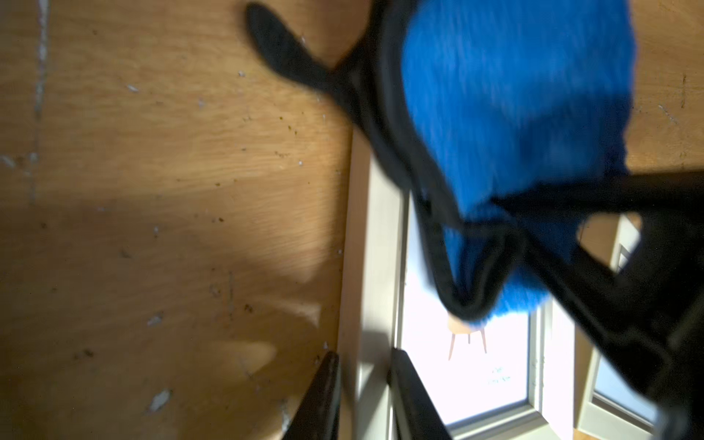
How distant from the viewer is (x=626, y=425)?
0.186 metres

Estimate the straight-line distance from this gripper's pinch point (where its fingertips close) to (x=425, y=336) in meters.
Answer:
0.037

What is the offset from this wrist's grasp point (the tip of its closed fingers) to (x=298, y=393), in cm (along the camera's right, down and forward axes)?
(-2.3, 1.4, 0.3)

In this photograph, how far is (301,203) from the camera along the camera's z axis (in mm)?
99

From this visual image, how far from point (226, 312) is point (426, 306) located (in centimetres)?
8.3

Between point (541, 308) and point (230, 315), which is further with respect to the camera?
point (541, 308)

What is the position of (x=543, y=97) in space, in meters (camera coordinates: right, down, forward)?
(0.060, -0.037, 0.079)

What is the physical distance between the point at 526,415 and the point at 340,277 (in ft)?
0.422

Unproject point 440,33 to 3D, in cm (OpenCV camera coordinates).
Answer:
(2.5, -5.2, 7.3)

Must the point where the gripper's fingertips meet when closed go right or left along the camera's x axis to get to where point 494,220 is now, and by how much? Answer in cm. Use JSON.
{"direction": "right", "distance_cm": 5.5}

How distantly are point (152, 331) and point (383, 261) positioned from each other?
0.260 ft

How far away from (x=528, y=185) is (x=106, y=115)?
0.143 meters

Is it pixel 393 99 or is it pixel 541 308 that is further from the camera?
pixel 541 308

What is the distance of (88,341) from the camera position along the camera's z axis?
0.239 ft

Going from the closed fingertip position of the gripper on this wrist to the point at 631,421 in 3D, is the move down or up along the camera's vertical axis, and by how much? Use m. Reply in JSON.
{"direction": "down", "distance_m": 0.096}

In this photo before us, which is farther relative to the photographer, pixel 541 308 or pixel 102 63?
pixel 541 308

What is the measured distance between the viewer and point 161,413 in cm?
8.0

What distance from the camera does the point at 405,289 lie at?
10.8cm

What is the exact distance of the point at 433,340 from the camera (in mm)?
116

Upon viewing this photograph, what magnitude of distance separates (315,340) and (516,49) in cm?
11.8

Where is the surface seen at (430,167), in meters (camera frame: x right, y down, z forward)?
(0.026, -0.017, 0.086)

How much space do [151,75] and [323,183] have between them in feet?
0.212

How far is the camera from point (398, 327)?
4.02 inches

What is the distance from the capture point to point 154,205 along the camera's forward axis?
0.080 metres

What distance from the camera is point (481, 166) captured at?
0.090m
